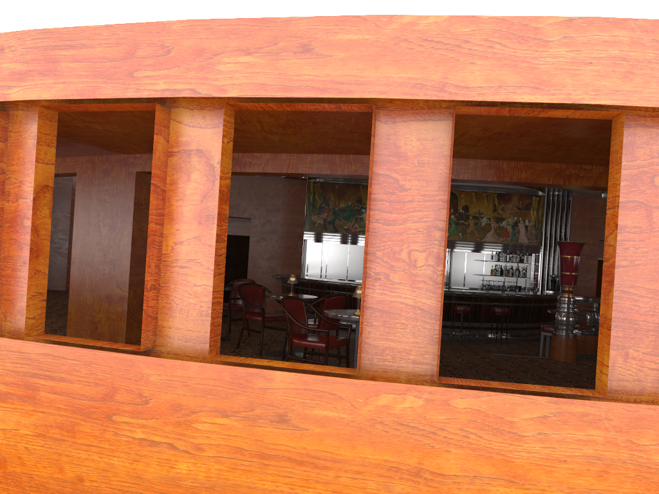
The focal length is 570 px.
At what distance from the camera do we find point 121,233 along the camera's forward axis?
21.7ft

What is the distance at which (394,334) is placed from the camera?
3.15 m

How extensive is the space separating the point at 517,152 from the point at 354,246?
33.7 ft

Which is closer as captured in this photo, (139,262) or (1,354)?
(1,354)

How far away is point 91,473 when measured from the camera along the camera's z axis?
331 cm

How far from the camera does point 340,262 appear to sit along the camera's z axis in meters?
15.3

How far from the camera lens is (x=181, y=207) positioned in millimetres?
3419

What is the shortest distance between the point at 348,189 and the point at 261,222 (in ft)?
8.04

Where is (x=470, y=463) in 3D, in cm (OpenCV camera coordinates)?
(71, 105, 288)

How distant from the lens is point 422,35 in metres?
2.93

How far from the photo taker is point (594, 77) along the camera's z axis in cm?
282

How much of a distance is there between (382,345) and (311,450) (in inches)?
26.5

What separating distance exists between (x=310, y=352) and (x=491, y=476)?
2.91m

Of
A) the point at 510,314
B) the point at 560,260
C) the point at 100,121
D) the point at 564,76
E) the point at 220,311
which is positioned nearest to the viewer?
the point at 564,76

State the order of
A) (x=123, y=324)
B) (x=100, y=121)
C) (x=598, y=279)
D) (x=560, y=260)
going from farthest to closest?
(x=598, y=279)
(x=560, y=260)
(x=123, y=324)
(x=100, y=121)

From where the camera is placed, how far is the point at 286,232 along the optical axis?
1487cm

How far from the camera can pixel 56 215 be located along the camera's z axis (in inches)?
526

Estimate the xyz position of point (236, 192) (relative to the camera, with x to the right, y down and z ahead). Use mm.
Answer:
(-2381, -1595, 14613)

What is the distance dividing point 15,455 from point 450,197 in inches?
510

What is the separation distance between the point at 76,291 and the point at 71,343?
364 cm

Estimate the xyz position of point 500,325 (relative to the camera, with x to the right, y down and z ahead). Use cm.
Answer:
(372, 153, 1241)

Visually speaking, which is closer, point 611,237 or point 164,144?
point 611,237

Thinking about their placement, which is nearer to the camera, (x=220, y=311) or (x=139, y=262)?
(x=220, y=311)
